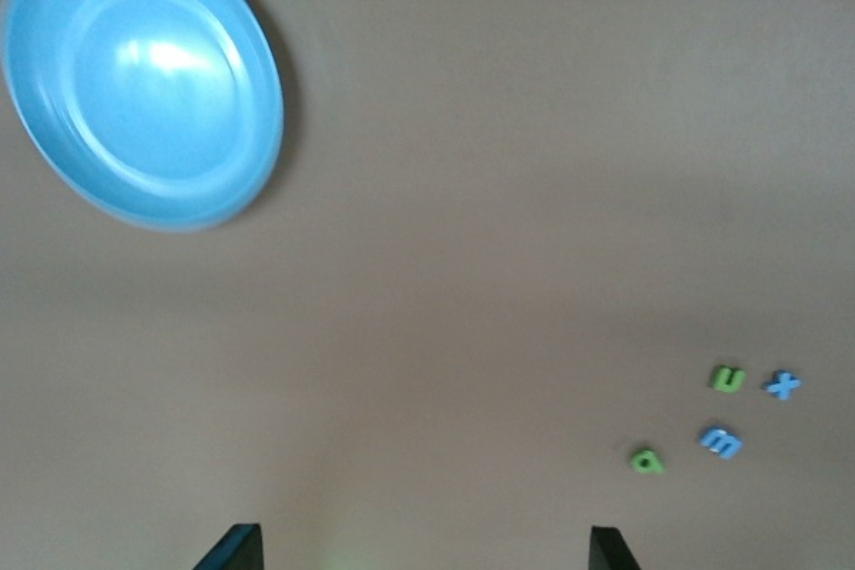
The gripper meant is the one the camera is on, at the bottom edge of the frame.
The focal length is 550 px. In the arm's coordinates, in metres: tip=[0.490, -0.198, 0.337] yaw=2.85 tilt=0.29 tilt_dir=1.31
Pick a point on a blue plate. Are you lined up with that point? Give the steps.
Blue plate: pixel (147, 100)
Going straight down, the gripper lands at: (443, 274)
Offset right in the image ≈ -0.224 m
Offset up in the image ≈ 0.146 m
Image right, in the arm's axes = (cos(yaw), sin(yaw)) = (cos(2.85), sin(2.85)) = (-0.958, 0.287)
Image up, in the arm's axes = (-sin(yaw), cos(yaw)) = (-0.287, -0.958)
Move = offset right · image right + offset up · image up = -0.224 · (-0.958, 0.287) + 0.146 · (-0.287, -0.958) = (0.173, -0.204) m
New position = tip + move = (0.490, -0.198) + (0.173, -0.204) = (0.663, -0.402) m
Length of the move = √(0.173² + (-0.204)²) = 0.267 m
Lined up (within 0.02 m)? 0.267 ≥ 0.02, so no
